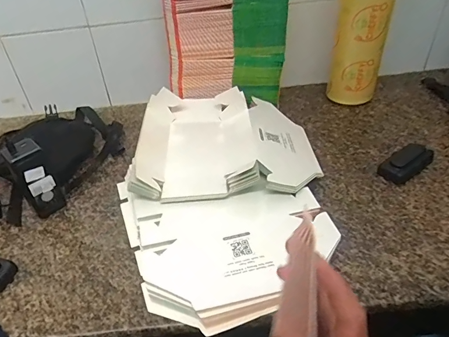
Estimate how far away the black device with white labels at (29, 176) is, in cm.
62.7
